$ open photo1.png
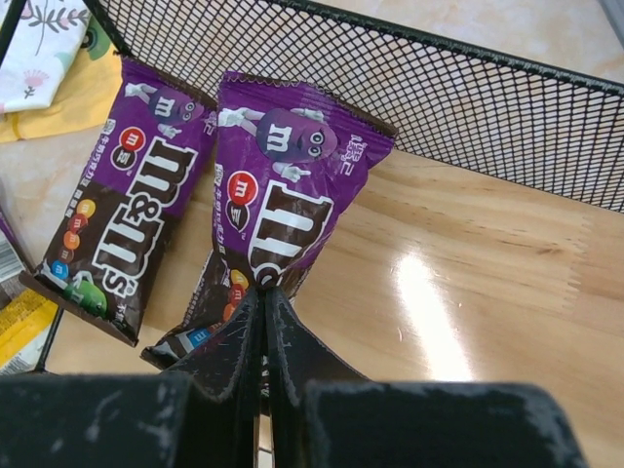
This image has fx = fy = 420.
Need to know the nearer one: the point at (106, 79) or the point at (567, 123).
point at (567, 123)
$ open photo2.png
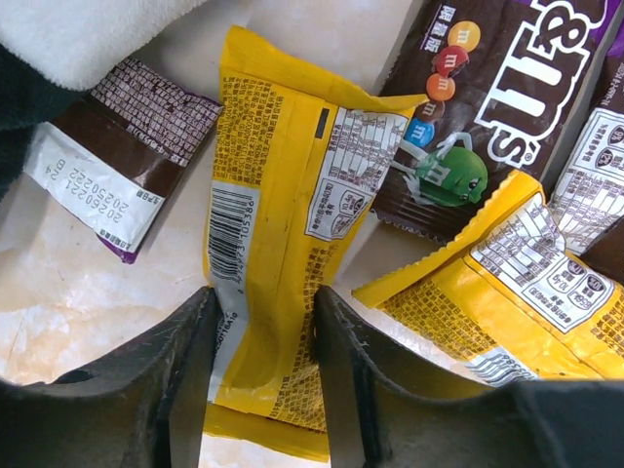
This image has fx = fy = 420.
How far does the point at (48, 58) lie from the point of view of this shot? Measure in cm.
10.2
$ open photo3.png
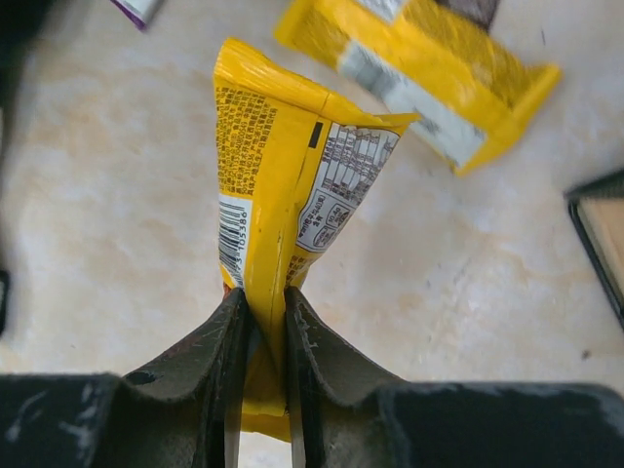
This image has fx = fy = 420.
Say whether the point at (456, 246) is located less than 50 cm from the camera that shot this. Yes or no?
Yes.
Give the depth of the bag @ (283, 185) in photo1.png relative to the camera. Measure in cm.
13.4
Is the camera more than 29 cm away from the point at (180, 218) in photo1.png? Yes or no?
No.
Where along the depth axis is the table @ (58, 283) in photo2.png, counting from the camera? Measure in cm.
15.6
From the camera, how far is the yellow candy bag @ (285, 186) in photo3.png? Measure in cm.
12.4
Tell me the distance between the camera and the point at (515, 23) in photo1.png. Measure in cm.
39.3
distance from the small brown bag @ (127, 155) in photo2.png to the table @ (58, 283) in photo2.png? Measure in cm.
6.4
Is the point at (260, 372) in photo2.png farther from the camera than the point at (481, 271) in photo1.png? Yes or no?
No.
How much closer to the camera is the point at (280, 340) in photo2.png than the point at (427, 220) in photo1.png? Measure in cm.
7.3
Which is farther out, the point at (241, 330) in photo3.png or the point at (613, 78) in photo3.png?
point at (613, 78) in photo3.png
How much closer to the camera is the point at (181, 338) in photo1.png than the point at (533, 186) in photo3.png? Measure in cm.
7.2
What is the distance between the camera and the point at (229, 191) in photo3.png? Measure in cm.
12.8
